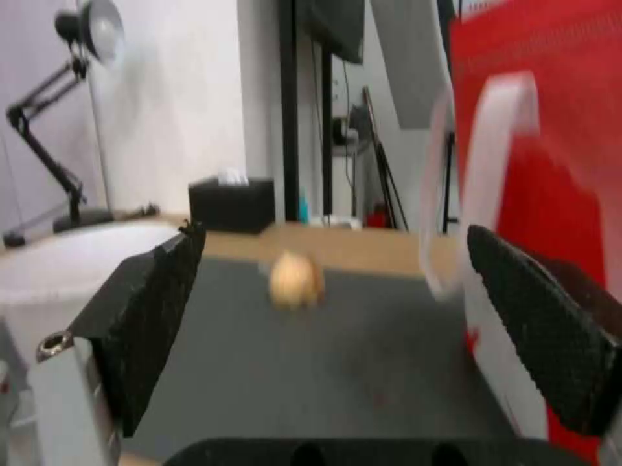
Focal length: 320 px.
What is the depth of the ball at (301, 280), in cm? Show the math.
True span ≈ 9.0 cm
Endpoints: (269, 280), (323, 280)
Span in the image = 323 - 269 = 54 px
Depth = focal length * true span / span in the image = 320 * 9.0 / 54 = 53.3 cm
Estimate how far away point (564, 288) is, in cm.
8.2
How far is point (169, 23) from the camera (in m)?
0.90
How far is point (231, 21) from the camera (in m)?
0.85
